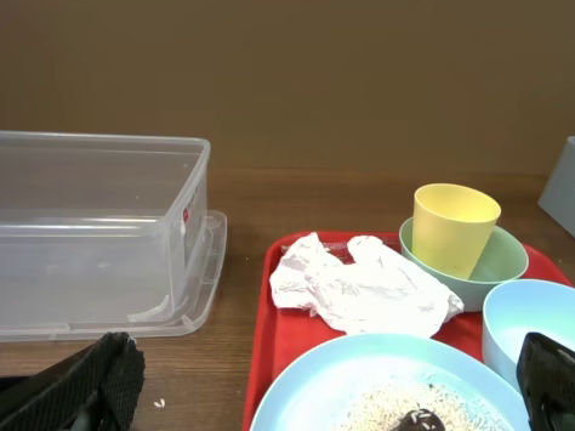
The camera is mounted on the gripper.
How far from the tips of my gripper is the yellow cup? 10.3 inches.
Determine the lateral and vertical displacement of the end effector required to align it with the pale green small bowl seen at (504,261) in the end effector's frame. Right by 6.6 inches and down by 5.3 inches.
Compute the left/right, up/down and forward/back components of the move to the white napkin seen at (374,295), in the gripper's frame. Right by 1.5 inches, down by 5.5 inches and forward by 8.0 inches.
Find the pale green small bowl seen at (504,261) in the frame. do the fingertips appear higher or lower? Lower.
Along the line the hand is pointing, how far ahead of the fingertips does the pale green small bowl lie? 9.8 inches.
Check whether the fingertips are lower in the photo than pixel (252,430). No.
